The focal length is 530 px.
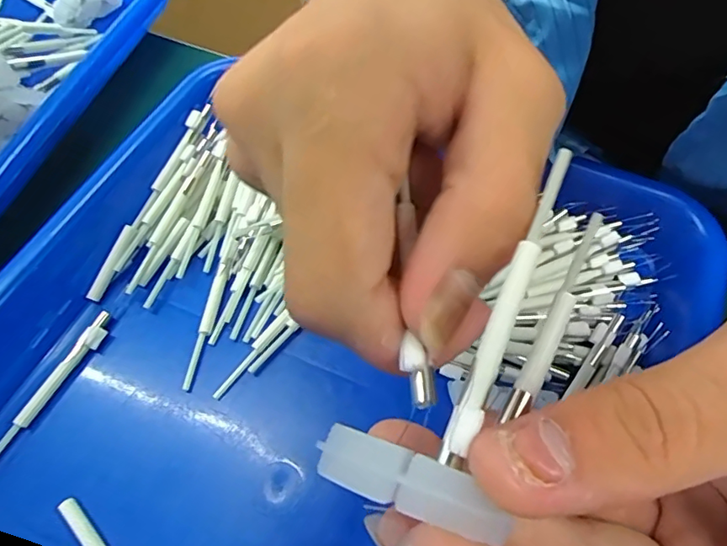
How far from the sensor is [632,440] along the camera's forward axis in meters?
0.080

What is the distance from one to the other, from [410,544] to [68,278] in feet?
0.623

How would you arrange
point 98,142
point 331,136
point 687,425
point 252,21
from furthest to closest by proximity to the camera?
point 252,21 → point 98,142 → point 331,136 → point 687,425

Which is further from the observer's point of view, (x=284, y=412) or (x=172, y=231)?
(x=172, y=231)

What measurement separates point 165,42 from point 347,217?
264mm

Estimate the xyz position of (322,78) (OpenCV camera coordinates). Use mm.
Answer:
(-7, -36, 98)

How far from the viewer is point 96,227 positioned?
225mm

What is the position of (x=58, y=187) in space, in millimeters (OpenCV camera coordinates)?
(-143, -40, 263)

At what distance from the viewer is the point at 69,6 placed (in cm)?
30.5

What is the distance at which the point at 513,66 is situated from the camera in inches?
4.62

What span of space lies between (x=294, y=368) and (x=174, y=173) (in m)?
0.104

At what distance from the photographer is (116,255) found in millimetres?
228

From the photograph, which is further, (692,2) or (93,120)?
(93,120)

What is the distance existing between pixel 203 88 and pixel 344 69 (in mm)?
178

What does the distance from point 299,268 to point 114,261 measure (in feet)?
0.508

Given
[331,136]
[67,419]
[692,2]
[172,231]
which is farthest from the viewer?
[172,231]

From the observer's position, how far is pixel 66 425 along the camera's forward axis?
0.204 m

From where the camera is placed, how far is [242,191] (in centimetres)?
23.8

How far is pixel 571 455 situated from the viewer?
82 millimetres

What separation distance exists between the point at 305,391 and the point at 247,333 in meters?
0.033

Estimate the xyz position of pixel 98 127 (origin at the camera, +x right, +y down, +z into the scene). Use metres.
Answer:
(-0.134, -0.074, 0.282)

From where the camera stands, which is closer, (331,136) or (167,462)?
(331,136)

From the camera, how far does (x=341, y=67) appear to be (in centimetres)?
9.8
